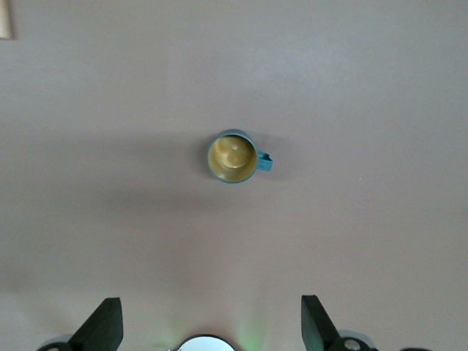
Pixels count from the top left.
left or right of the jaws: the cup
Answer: For the cup, it's right.
